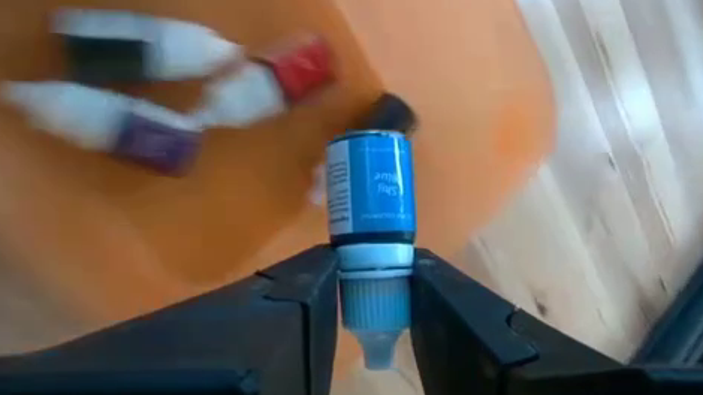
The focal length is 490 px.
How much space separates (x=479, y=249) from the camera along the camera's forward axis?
0.232m

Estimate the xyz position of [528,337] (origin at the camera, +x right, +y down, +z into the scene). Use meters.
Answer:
(0.024, 0.019, 0.067)

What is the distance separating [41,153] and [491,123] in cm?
17.8

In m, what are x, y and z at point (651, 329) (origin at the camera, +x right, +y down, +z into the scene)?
(0.190, 0.084, 0.317)

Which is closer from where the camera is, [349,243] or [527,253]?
[349,243]

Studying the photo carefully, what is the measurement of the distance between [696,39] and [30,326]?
1.189 feet

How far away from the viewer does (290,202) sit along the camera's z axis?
7.05 inches

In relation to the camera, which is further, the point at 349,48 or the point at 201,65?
the point at 349,48

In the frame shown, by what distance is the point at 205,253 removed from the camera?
0.166 m

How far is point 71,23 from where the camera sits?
0.131 metres

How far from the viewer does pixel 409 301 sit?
98mm

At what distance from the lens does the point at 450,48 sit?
20.6 centimetres

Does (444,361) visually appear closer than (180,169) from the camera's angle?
Yes

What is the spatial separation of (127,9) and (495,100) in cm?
15.6

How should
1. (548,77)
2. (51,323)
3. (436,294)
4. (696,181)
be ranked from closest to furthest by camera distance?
(436,294), (51,323), (548,77), (696,181)

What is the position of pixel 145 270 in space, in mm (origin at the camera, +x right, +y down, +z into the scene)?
(-68, 24, 158)

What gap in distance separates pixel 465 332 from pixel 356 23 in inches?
5.55

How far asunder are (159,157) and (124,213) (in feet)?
0.079

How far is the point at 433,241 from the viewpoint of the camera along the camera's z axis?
0.711 feet

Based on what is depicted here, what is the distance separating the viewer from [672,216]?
1.012ft

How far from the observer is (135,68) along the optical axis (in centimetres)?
13.6

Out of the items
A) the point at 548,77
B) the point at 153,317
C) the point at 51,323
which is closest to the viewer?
the point at 153,317

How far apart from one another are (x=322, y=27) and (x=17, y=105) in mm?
101
